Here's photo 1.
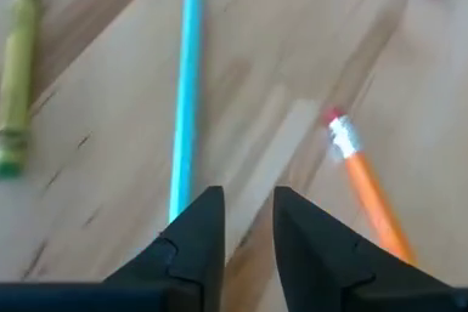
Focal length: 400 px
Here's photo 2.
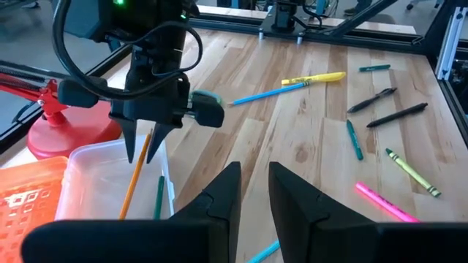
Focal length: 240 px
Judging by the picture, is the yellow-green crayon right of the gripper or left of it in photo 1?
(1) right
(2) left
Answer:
(2) left
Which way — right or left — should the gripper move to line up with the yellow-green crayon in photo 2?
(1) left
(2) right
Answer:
(2) right
